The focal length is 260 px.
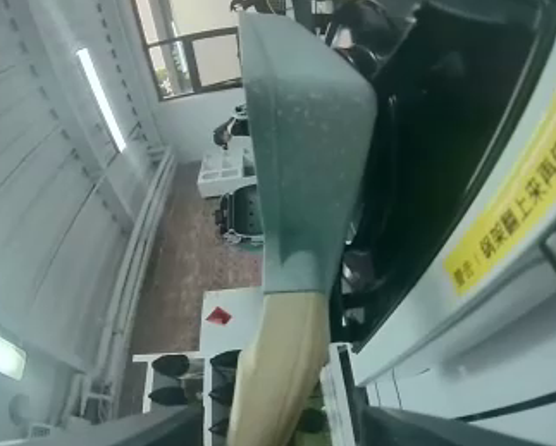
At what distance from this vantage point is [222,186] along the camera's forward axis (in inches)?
150.32

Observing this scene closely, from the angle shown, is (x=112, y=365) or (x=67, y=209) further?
(x=67, y=209)

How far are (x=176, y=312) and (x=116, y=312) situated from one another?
636 millimetres

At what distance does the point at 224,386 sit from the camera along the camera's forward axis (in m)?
1.46

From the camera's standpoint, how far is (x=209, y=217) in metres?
3.65

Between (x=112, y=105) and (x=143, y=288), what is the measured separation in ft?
8.62

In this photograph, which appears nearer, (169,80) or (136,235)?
(136,235)

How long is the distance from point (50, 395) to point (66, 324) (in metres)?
0.66

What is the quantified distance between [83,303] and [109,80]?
310.3 cm

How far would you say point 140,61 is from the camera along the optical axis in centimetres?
366.6

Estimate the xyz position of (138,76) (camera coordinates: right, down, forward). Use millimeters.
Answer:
(-2159, -2410, 3737)

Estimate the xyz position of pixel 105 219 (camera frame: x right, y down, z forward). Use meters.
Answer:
(-2.129, -0.121, 2.916)

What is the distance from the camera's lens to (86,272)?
2.36 m

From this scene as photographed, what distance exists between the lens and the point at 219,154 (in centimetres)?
426.4

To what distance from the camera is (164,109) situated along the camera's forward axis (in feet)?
13.50

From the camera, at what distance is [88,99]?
8.595 ft

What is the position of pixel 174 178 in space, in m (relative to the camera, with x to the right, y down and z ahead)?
(-1.817, -0.836, 4.505)

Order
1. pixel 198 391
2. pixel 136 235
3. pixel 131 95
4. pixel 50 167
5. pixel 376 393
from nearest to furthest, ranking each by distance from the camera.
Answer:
pixel 376 393, pixel 198 391, pixel 50 167, pixel 136 235, pixel 131 95

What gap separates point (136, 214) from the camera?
3463 millimetres

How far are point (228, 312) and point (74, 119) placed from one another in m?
2.50

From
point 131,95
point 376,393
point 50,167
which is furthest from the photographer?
point 131,95

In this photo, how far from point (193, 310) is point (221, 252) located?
0.84 meters

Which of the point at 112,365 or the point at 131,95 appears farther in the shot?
the point at 131,95
